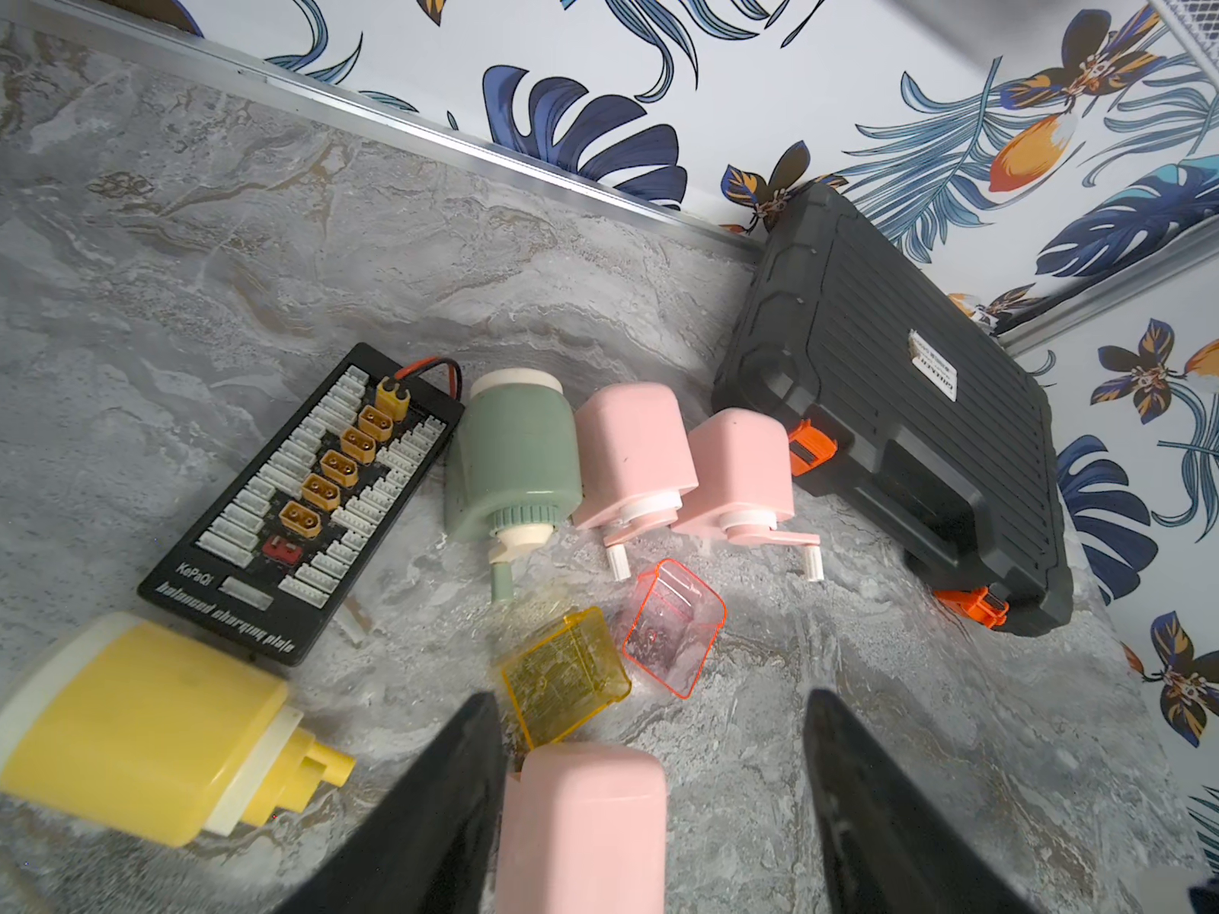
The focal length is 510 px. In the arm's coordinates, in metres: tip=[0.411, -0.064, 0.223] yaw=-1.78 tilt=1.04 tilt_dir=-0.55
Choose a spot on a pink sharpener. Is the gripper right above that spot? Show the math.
Pink sharpener: pixel (579, 822)
Spot straight below the gripper: (451, 721)
Gap right in the image ~ 0.041 m
Gap up in the image ~ -0.033 m
Image right, in the arm's axes = (cos(yaw), sin(yaw)) = (cos(-1.78), sin(-1.78)) = (-0.208, -0.978)
Image up, in the arm's axes = (-sin(yaw), cos(yaw)) = (0.978, -0.208)
Move = gap right * image right + gap up * image up = 0.041 * (-0.208, -0.978) + (-0.033) * (0.978, -0.208) = (-0.041, -0.033) m
Target = tip + move = (0.411, -0.064) + (-0.041, -0.033) = (0.370, -0.097) m
Length of the move = sqrt((-0.041)**2 + (-0.033)**2) = 0.053 m
Lined up (within 0.02 m)? 0.053 >= 0.02, so no
